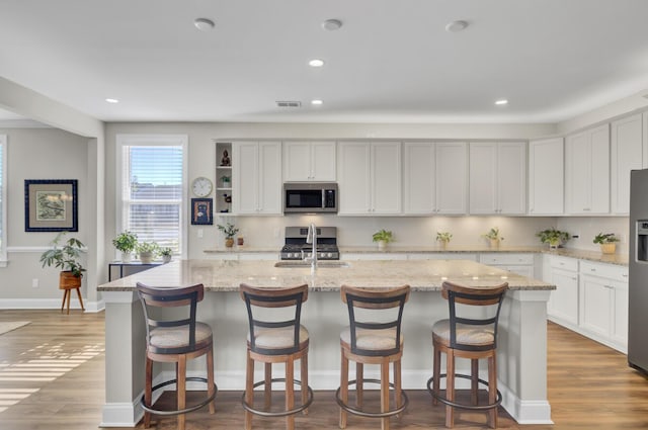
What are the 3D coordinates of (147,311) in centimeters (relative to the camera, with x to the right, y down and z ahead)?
(-117, 64, 245)

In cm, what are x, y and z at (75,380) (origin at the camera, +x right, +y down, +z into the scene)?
(-212, 142, 317)

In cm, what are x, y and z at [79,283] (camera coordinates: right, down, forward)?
(-347, 98, 525)

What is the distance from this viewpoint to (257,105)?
472 cm

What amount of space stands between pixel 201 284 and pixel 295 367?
113cm

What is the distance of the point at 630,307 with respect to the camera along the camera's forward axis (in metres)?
3.40

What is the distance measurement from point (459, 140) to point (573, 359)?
3.11 m

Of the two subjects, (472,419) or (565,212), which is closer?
(472,419)

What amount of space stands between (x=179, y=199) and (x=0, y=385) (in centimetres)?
313

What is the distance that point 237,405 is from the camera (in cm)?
273

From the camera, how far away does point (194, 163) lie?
5.66m

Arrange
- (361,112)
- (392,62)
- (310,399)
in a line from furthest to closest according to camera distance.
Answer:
1. (361,112)
2. (392,62)
3. (310,399)

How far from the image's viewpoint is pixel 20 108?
3998 mm

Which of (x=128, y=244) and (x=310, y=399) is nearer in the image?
(x=310, y=399)

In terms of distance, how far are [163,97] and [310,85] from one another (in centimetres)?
181

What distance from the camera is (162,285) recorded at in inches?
97.2

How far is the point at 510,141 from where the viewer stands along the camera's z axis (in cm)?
539

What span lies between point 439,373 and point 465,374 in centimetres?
38

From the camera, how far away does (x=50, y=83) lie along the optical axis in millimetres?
3951

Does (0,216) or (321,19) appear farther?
(0,216)

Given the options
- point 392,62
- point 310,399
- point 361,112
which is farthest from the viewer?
point 361,112

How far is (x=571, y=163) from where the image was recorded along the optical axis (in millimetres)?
4926

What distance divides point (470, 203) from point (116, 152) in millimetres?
5346
